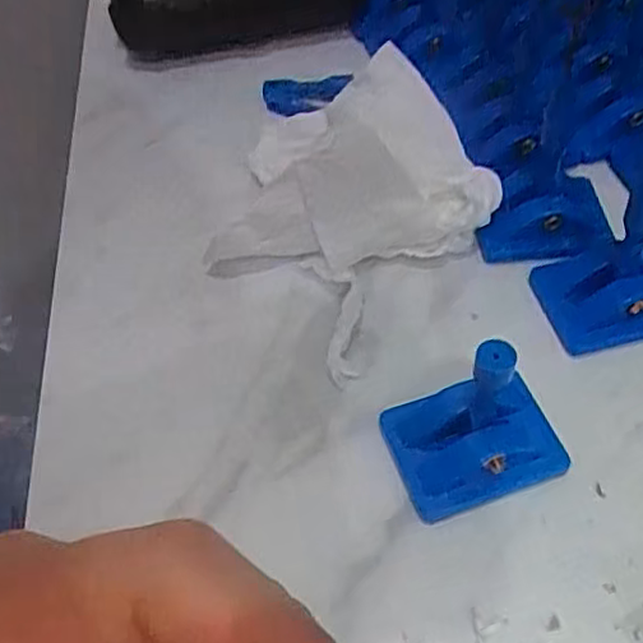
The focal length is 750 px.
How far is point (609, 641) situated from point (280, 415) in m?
0.10

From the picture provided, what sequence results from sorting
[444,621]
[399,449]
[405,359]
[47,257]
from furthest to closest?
[47,257]
[405,359]
[399,449]
[444,621]

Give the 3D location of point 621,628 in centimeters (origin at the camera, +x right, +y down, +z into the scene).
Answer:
(7.4, 7.5, 18.1)

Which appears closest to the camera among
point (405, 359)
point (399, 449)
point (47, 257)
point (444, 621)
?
point (444, 621)

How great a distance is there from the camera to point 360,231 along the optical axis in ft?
0.80

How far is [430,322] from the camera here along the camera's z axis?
240 mm

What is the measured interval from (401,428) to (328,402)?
2.4cm

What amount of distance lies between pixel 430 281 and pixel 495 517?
0.08 meters

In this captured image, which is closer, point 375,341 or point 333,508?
point 333,508

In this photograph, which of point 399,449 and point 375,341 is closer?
point 399,449

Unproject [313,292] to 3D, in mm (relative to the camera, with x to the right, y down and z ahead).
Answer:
(-3, -9, 244)

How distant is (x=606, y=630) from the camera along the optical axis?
0.593ft

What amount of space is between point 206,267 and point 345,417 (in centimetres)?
7.3

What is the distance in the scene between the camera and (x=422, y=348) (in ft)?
0.77

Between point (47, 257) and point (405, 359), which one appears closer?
point (405, 359)

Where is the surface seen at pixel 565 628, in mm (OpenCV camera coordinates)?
(60, 75, 182)

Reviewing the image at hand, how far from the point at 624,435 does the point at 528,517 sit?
0.129 feet

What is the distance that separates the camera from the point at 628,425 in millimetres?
214

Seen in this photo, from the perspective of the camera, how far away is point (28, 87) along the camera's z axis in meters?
0.42

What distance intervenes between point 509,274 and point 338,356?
64mm

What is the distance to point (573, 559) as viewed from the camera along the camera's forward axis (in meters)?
0.19

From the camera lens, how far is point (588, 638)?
180 mm

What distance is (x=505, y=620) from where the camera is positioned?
7.17 inches
